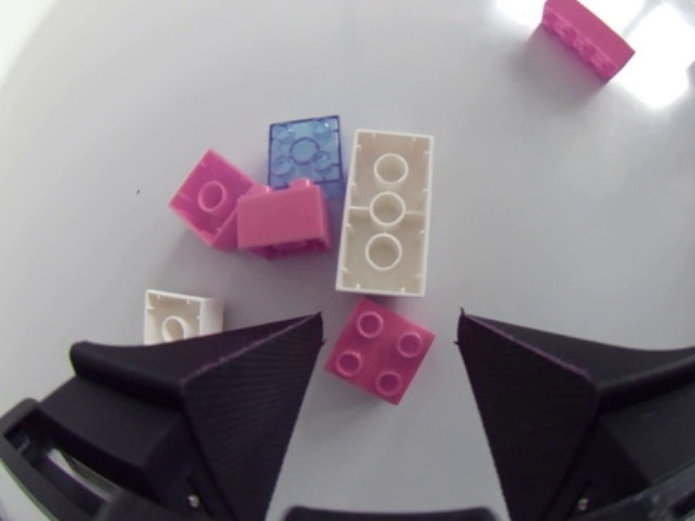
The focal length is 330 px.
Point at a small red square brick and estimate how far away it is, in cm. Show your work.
Position in the image: (381, 348)
Opposite edges: (342, 331), (415, 370)
Size in pixels = sqrt((415 - 342)^2 + (370 - 331)^2) = 83 px
True size ≈ 3.0 cm
Distance = focal length * true size / size in pixels = 330 * 3.0 / 83 = 11.9 cm
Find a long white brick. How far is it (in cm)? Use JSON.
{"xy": [385, 212], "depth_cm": 12.4}
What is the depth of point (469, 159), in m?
0.150
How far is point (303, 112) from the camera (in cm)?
15.2
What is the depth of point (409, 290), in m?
0.116
